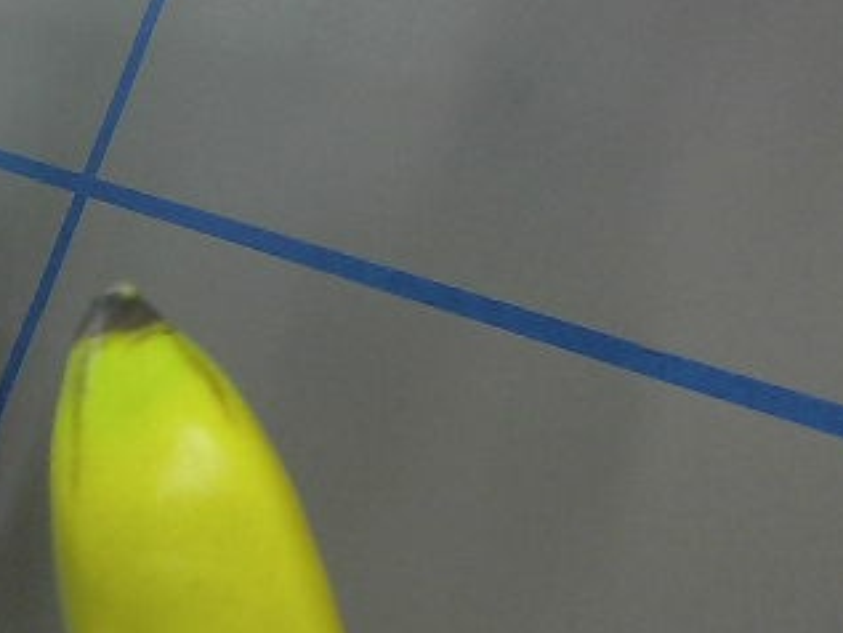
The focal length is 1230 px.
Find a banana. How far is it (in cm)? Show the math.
Pixel: (222, 535)
Edges: (61, 606), (311, 541)
Span in pixels = sqrt((311 - 61)^2 + (606 - 541)^2) = 258 px
Real span: about 3.3 cm
Depth = focal length * real span / span in pixels = 1230 * 3.3 / 258 = 15.7 cm
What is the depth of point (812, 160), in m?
0.424
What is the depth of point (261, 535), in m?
0.156
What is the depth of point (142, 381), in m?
0.167
